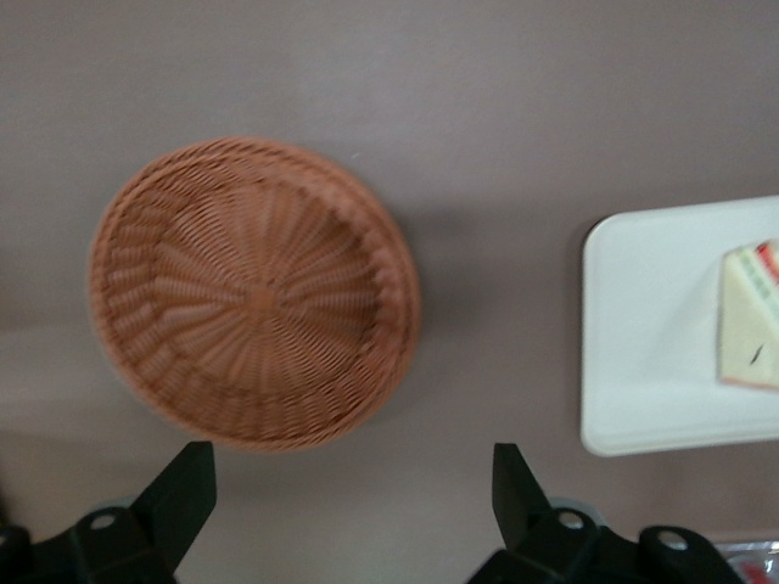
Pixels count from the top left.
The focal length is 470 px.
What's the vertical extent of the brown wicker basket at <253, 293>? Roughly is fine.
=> around 0.06 m
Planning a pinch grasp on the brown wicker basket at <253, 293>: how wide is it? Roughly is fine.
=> around 0.29 m
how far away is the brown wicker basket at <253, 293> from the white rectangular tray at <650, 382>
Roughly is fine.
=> around 0.42 m
